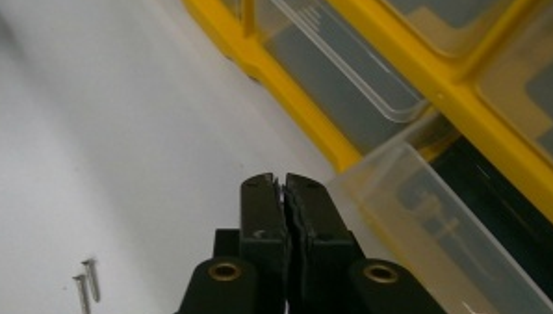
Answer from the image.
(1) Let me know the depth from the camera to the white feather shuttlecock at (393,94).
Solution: I can't tell, because I don't see any white feather shuttlecock.
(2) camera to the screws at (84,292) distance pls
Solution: About 218 millimetres from the camera.
